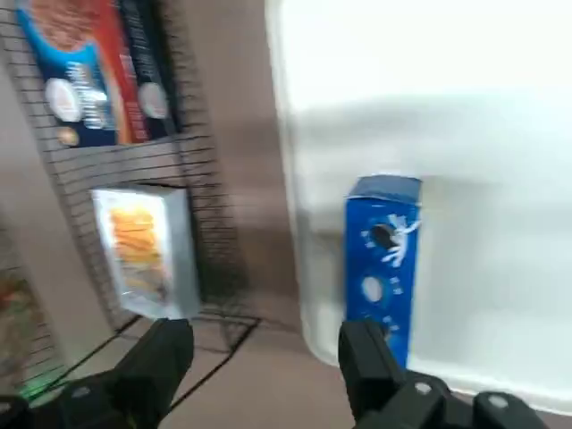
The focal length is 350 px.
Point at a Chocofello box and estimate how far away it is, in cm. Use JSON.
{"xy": [382, 205], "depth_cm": 24.1}
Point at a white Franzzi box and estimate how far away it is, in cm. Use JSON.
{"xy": [144, 227], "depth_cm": 36.2}
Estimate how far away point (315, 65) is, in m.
0.284
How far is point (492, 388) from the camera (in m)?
0.323
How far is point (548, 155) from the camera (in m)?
0.242
